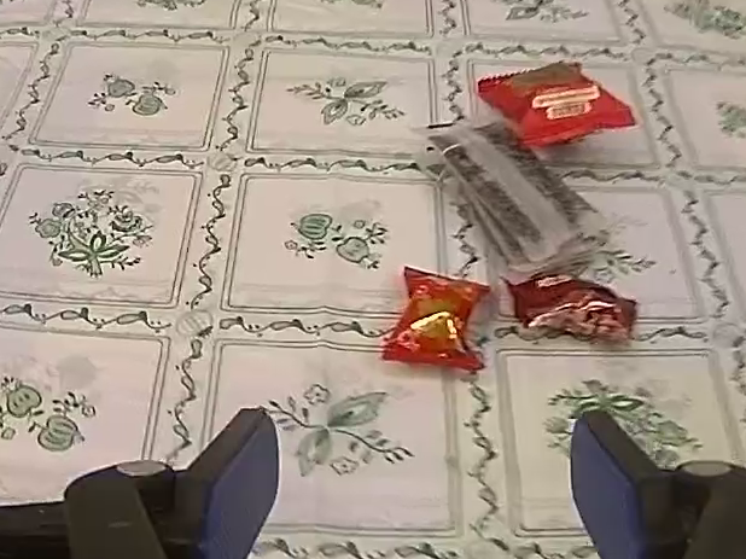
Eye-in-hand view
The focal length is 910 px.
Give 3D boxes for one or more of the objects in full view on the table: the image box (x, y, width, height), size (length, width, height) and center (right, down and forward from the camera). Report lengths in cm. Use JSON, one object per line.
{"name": "small red snack packet", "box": [381, 268, 108, 104], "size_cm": [3.3, 3.2, 1.6], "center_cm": [2.3, 1.7, 32.0]}
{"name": "small red snack packet", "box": [507, 274, 130, 66], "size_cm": [4.5, 2.1, 1.8], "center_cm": [7.2, 1.2, 32.5]}
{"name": "clear plastic packet", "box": [425, 121, 183, 160], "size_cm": [8.0, 3.9, 2.0], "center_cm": [5.3, -3.2, 36.0]}

